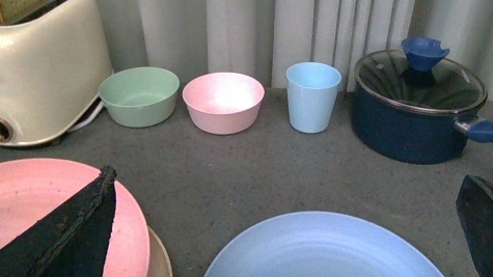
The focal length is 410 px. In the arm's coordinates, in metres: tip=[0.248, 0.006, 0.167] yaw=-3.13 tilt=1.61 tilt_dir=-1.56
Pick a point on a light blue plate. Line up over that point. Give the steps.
Light blue plate: at (328, 275)
Spot straight below the gripper: below the picture
Gap right in the picture: about 0.057 m
Gap up in the picture: about 0.182 m
Picture right, in the arm's axes = (cos(yaw), sin(yaw)) = (cos(-3.13), sin(-3.13)) = (-1.000, -0.012)
Picture up, in the arm's axes = (-sin(yaw), cos(yaw)) = (0.012, -1.000)
Move = gap right * picture right + gap up * picture up = 0.057 * (-1.000, -0.012) + 0.182 * (0.012, -1.000) = (-0.055, -0.183) m
Target = tip + move = (0.248, 0.006) + (-0.055, -0.183) = (0.193, -0.177) m
Length of the move = sqrt((-0.055)^2 + (-0.183)^2) = 0.191 m
Lined up already (within 0.02 m)? 0.191 >= 0.02, so no
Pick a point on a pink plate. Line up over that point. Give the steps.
Pink plate: at (10, 195)
Spot straight below the gripper: below the picture
Gap right in the picture: about -0.249 m
Gap up in the picture: about 0.230 m
Picture right, in the arm's axes = (cos(yaw), sin(yaw)) = (cos(-3.13), sin(-3.13)) = (-1.000, -0.012)
Picture up, in the arm's axes = (-sin(yaw), cos(yaw)) = (0.012, -1.000)
Move = gap right * picture right + gap up * picture up = -0.249 * (-1.000, -0.012) + 0.230 * (0.012, -1.000) = (0.252, -0.227) m
Target = tip + move = (0.248, 0.006) + (0.252, -0.227) = (0.500, -0.221) m
Length of the move = sqrt(0.252^2 + (-0.227)^2) = 0.339 m
Lined up already (within 0.02 m)? 0.339 >= 0.02, so no
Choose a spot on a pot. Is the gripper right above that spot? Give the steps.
Pot: at (420, 100)
Spot straight below the gripper: below the picture
Gap right in the picture: about 0.192 m
Gap up in the picture: about 0.362 m
Picture right, in the arm's axes = (cos(yaw), sin(yaw)) = (cos(-3.13), sin(-3.13)) = (-1.000, -0.012)
Picture up, in the arm's axes = (-sin(yaw), cos(yaw)) = (0.012, -1.000)
Move = gap right * picture right + gap up * picture up = 0.192 * (-1.000, -0.012) + 0.362 * (0.012, -1.000) = (-0.188, -0.364) m
Target = tip + move = (0.248, 0.006) + (-0.188, -0.364) = (0.060, -0.358) m
Length of the move = sqrt((-0.188)^2 + (-0.364)^2) = 0.410 m
Lined up (within 0.02 m)? 0.410 >= 0.02, so no
